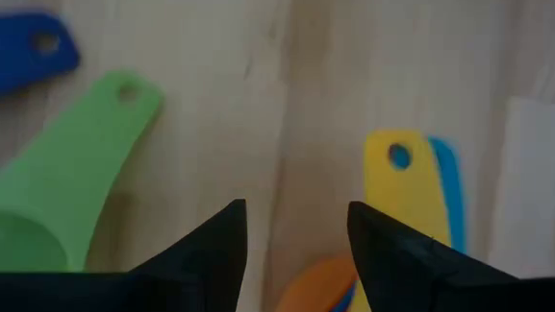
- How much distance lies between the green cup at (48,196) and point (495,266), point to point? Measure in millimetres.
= 236
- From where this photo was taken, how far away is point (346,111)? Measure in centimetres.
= 16.5
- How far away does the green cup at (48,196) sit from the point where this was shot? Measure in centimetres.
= 11.7
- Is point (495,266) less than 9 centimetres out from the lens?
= Nope
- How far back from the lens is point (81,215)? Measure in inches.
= 4.8
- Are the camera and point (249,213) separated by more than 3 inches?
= Yep
